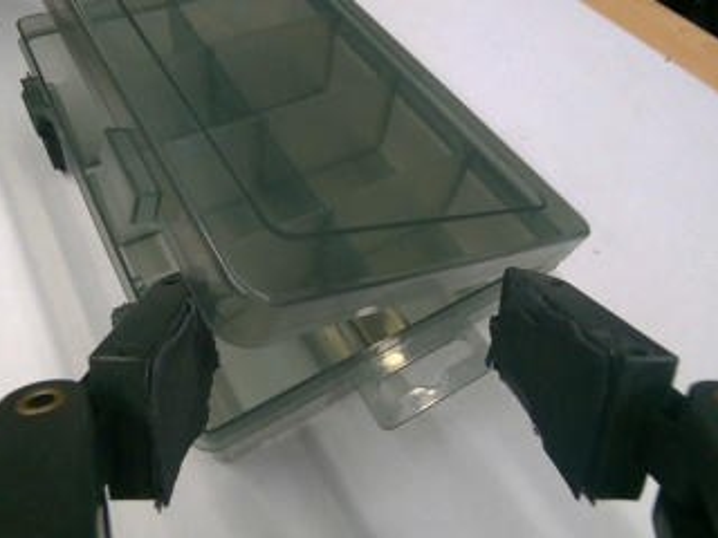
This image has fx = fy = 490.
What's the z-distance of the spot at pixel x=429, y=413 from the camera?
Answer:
17.1 cm.
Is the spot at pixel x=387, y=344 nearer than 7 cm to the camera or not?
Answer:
No.
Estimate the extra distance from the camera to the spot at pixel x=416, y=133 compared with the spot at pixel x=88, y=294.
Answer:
3.0 cm.
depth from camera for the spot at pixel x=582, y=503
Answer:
16.4 cm.
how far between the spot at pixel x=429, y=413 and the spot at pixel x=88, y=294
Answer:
13.1 cm.
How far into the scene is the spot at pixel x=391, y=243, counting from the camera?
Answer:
15.4 cm.
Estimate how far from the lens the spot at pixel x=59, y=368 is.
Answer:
15.5 cm.
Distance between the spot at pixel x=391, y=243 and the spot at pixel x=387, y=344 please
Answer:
3.3 cm.
